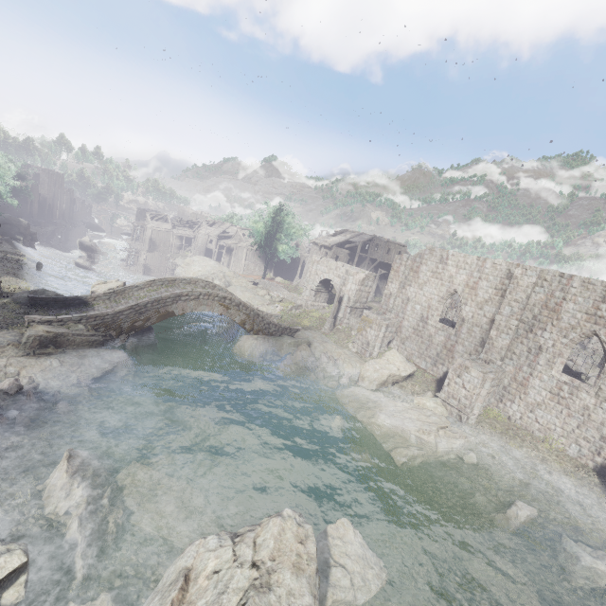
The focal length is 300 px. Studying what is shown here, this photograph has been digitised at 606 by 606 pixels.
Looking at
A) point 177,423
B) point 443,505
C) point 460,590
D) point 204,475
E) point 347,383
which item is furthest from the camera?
point 347,383

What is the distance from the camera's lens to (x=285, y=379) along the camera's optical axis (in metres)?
22.2

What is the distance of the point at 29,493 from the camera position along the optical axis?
30.3ft

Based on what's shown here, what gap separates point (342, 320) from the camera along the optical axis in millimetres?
31531

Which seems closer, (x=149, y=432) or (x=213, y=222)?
(x=149, y=432)

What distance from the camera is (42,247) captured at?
48.4 m

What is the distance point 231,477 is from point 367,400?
1029 centimetres

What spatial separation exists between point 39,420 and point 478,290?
2605cm

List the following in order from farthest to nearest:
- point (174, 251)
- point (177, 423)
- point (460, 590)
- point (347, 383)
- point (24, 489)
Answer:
1. point (174, 251)
2. point (347, 383)
3. point (177, 423)
4. point (460, 590)
5. point (24, 489)

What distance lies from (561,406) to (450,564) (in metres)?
12.3

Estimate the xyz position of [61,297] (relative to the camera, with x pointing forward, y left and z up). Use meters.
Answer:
(20.48, 16.36, 0.35)

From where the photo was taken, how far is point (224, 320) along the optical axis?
30.2m

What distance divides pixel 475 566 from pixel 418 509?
255cm

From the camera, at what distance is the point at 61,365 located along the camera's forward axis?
1544 centimetres

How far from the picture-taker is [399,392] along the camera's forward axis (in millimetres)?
21969

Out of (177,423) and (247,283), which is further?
(247,283)

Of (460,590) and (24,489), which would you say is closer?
(24,489)

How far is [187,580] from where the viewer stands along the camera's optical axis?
6832mm

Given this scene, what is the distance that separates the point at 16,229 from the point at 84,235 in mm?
38382

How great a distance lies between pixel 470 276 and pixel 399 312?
670 centimetres

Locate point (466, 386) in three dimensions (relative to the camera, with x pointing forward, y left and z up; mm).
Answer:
(19281, -10394, -5332)

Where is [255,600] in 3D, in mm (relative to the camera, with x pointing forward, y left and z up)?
(5812, 917, -5713)

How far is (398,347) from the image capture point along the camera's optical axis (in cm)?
2703
